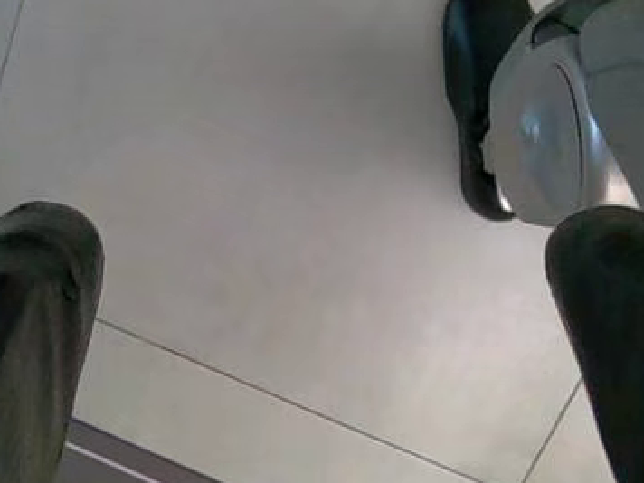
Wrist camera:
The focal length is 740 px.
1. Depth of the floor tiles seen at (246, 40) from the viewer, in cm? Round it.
58 centimetres
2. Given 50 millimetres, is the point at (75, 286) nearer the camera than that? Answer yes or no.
no
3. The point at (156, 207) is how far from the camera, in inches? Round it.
25 inches
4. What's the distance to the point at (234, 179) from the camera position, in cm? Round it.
62 centimetres
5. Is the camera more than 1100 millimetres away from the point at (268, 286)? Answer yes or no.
no
